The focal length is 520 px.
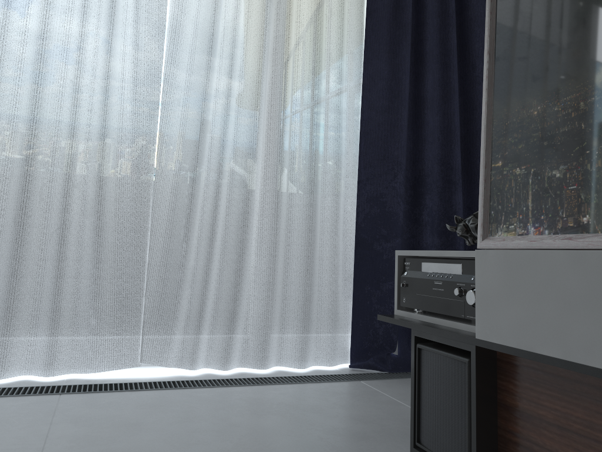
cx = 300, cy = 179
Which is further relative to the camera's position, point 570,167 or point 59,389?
point 59,389

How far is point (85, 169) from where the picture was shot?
79.3 inches

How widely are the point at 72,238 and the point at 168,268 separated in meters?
0.37

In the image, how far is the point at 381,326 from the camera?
232 centimetres

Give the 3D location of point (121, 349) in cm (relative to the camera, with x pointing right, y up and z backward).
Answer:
(-68, -64, -195)

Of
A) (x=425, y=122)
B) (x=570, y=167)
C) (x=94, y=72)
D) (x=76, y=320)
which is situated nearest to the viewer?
(x=570, y=167)

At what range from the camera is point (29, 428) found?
4.43ft

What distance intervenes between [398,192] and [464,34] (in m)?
0.95

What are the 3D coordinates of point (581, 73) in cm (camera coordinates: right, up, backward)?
(51, 19, -95)

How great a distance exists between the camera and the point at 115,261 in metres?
1.99

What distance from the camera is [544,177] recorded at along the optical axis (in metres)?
1.00

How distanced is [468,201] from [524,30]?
63.1 inches

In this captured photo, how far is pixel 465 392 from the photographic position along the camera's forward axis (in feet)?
3.71

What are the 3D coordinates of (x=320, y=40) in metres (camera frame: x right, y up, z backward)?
(0.09, 0.63, -2.36)

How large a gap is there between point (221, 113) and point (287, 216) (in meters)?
0.53

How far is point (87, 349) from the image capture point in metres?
1.91

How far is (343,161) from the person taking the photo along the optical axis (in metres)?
2.41

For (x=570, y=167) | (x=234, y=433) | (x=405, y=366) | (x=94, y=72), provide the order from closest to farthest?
(x=570, y=167), (x=234, y=433), (x=94, y=72), (x=405, y=366)

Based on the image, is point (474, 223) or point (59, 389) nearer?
point (474, 223)

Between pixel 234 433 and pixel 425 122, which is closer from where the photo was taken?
pixel 234 433

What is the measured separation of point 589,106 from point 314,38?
1594mm

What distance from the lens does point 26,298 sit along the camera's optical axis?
6.12 ft

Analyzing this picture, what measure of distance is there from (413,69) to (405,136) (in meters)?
0.39
